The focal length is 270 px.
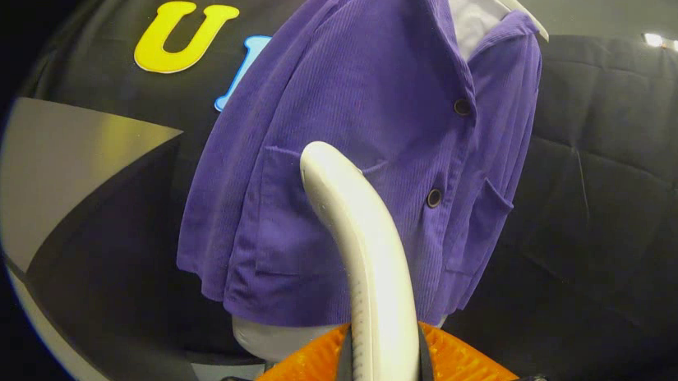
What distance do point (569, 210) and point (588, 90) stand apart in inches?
16.68

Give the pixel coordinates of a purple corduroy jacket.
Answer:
[379, 149]

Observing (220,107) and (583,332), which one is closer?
(583,332)

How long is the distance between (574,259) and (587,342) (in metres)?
0.272

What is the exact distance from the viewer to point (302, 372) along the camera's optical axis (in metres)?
0.079

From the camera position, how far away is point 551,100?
0.595m

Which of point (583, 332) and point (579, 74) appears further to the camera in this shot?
point (579, 74)

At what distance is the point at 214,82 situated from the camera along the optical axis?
0.685 m

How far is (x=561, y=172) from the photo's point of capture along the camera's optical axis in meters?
0.545

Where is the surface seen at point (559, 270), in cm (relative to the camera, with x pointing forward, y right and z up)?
(49.0, 55.7, -23.1)

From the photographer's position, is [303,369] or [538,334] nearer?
[303,369]

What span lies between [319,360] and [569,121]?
851 millimetres

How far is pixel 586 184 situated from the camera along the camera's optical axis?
0.469 m

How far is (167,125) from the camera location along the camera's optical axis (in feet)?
2.198

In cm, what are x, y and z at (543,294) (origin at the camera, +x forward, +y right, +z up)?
(50.9, 53.2, -31.3)

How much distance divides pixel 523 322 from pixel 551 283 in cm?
15.7

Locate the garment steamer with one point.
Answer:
[366,273]

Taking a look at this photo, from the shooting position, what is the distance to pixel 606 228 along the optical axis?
39.2 centimetres

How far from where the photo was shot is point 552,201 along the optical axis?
55.9cm
